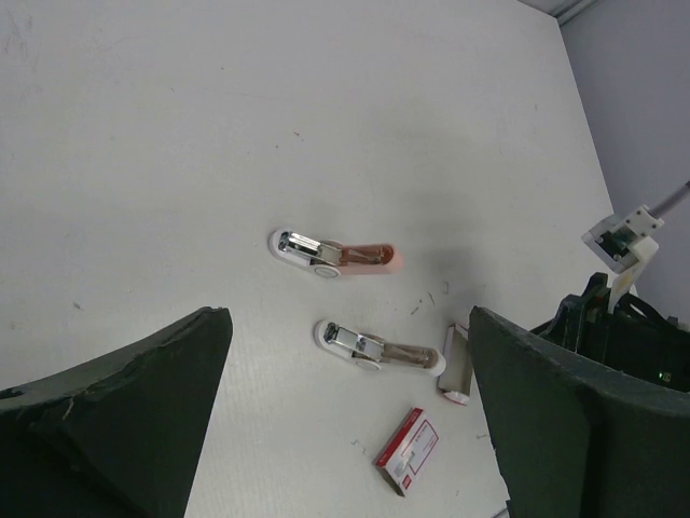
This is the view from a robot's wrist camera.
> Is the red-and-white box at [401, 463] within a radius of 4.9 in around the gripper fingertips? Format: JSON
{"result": false}
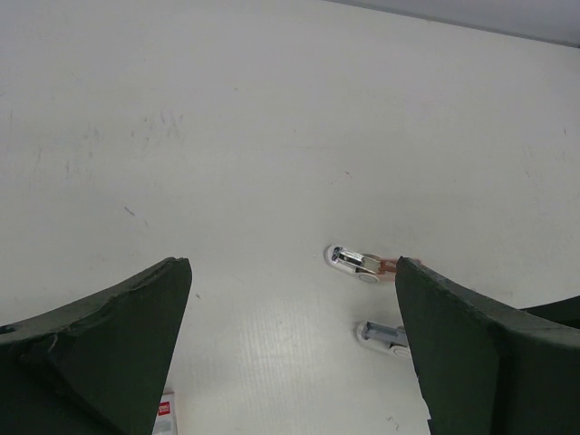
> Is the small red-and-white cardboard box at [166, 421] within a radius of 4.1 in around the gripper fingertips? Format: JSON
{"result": false}
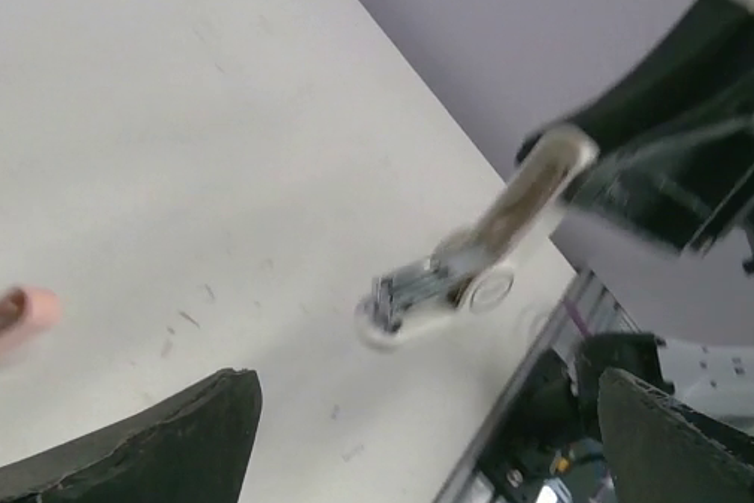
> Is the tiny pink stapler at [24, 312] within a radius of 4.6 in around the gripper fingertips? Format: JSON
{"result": false}
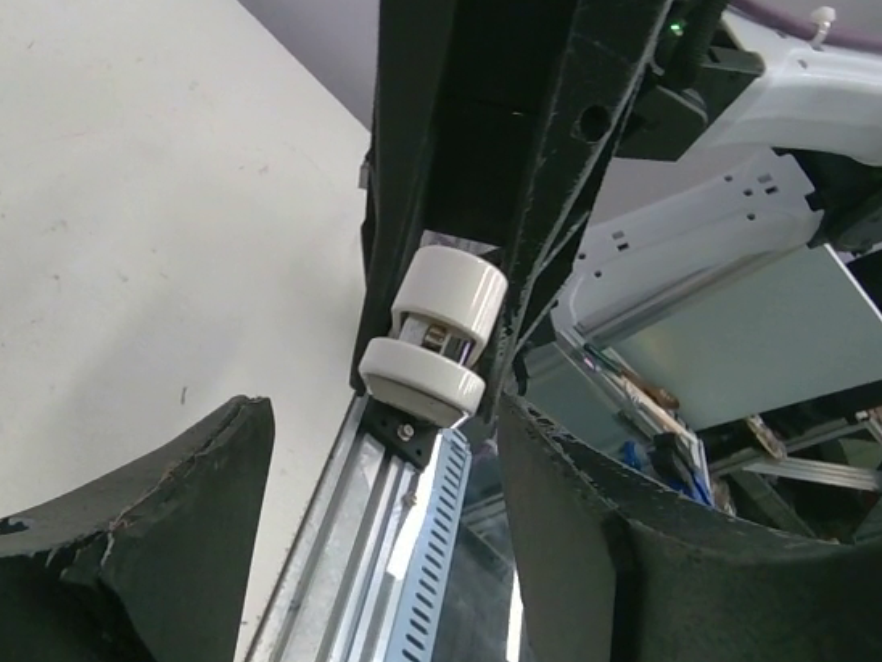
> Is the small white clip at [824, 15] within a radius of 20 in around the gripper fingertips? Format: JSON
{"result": true}
